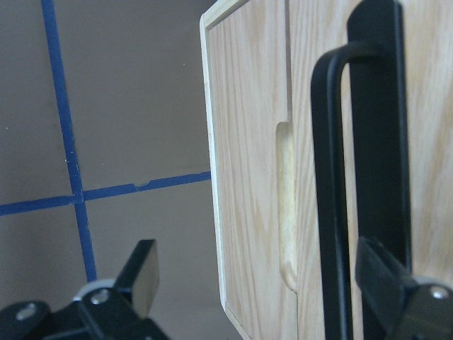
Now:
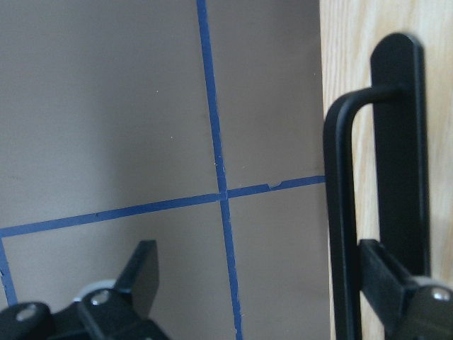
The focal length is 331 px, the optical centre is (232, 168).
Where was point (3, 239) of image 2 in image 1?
out of view
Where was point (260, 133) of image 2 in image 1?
[122, 126]
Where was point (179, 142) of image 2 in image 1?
[17, 134]
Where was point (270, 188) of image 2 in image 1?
[137, 188]
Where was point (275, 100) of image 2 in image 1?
[139, 90]
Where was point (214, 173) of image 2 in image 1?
[66, 172]
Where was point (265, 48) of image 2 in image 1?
[125, 31]
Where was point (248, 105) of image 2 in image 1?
[106, 94]
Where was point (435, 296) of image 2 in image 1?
on the gripper
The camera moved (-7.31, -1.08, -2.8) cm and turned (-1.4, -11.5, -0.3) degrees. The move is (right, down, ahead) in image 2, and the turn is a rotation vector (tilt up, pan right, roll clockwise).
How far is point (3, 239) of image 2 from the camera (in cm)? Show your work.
In image 1: out of view, so can't triangulate
Depth ≈ 33.8 cm
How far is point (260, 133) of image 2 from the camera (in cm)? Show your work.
In image 1: (122, 126)
Lens distortion: small
With the camera's turn undone = (122, 126) rotated by (1.4, 11.5, 0.3) degrees = (192, 119)
Disparity in x = 192 - 260 = -68 px
Pixels from centre = 192 - 232 = -40 px
Depth = (focal length * move right - pixels from centre * move ahead) / disparity = (331 * (-7.31) - (-40) * (-2.8)) / (-68) = (-2419.61 - 112) / (-68) = -2531.61 / (-68) = 37.2 cm
